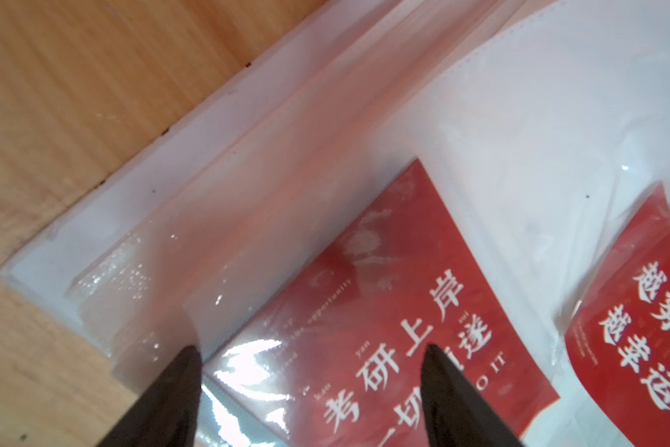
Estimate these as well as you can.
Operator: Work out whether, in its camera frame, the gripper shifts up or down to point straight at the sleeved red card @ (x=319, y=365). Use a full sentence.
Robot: In the camera picture, the jaws need to travel toward the sleeved red card @ (x=319, y=365) by going down.
